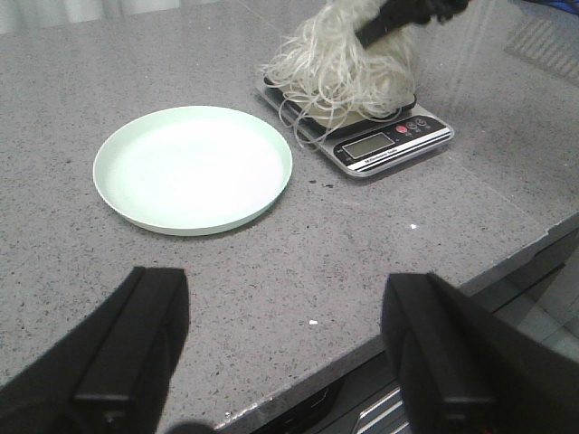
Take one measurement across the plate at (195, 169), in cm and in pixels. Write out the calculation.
Actual size ≈ 17.8 cm
Edge pixels: (93, 170), (290, 170)
Size in the image = 290 - 93 = 197 px
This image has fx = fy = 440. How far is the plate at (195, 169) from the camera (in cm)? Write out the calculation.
Distance = focal length * actual size / size in the image = 440 * 17.8 / 197 = 39.8 cm
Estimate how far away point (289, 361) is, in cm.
30.2
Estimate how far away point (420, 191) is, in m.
0.44
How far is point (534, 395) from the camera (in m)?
0.07
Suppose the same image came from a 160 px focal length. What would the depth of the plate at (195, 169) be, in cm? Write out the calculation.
Distance = focal length * actual size / size in the image = 160 * 17.8 / 197 = 14.5 cm
